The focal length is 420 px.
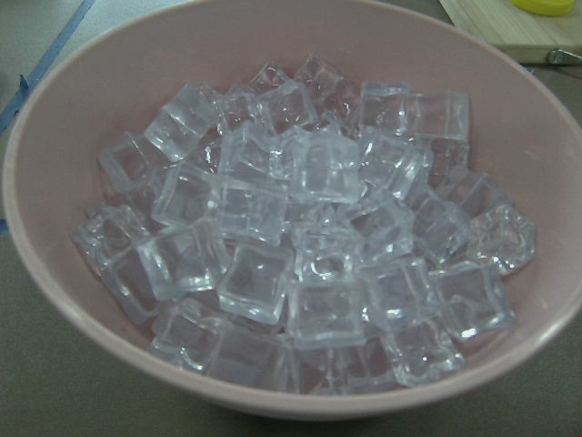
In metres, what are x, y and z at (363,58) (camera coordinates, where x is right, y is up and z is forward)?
(0.037, 0.083, 0.218)

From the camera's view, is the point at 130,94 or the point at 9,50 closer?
the point at 130,94

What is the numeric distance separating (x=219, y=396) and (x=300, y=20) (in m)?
0.19

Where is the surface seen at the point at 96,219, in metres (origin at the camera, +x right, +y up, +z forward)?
(-0.074, 0.000, 0.161)

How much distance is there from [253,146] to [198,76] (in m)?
0.06

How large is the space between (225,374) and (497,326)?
3.58 inches

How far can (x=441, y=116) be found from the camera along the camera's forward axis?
20.4 centimetres

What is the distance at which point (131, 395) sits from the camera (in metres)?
0.18

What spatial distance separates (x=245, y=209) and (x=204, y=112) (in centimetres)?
6.1

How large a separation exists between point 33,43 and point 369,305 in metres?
0.36

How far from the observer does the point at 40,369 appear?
188mm

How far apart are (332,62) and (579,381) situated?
0.20 meters

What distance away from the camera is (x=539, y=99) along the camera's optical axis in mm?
178

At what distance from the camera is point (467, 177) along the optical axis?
0.634 ft

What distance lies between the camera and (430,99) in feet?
0.68

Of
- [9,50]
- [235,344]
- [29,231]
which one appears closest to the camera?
[29,231]

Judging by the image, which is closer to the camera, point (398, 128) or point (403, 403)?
point (403, 403)

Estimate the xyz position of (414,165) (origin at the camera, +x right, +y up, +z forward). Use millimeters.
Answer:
(56, 26, 194)

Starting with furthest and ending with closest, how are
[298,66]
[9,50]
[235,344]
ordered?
[9,50] > [298,66] > [235,344]

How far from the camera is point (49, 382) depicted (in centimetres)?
18.5

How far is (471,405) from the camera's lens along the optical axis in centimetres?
18.8

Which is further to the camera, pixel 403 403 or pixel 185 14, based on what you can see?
pixel 185 14

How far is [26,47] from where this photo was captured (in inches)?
13.61
